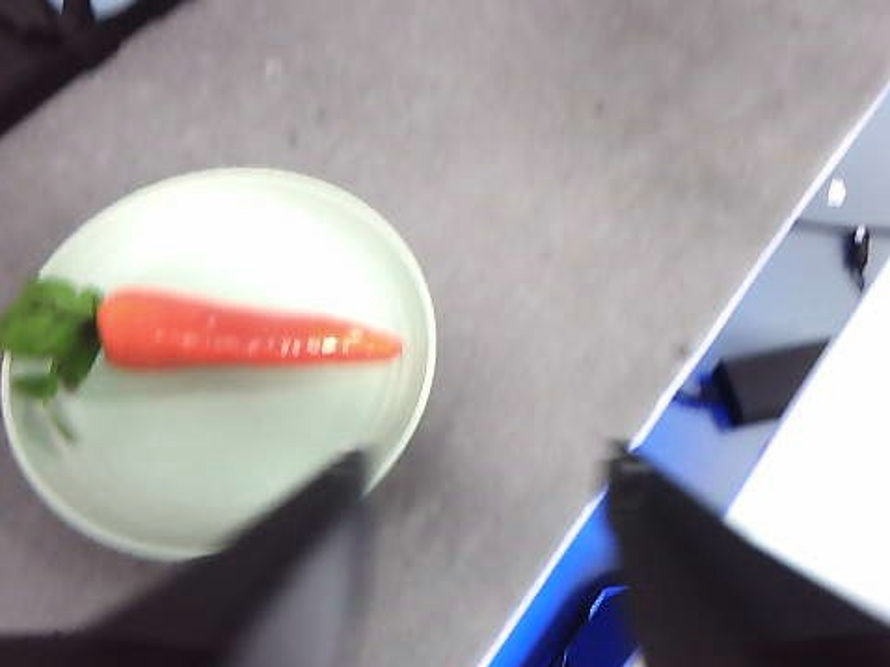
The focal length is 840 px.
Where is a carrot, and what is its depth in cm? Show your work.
Pixel: (149, 330)
Edge pixels: (99, 328), (369, 328)
Apparent size = 369 − 99 = 270 px
Actual size ≈ 12.4 cm
Distance = focal length × actual size ÷ apparent size = 840 × 12.4 ÷ 270 = 38.6 cm
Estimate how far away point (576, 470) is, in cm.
40.9
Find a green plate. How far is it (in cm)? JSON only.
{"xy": [179, 455], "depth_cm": 40.4}
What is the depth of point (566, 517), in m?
0.399
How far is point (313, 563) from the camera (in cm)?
10.1
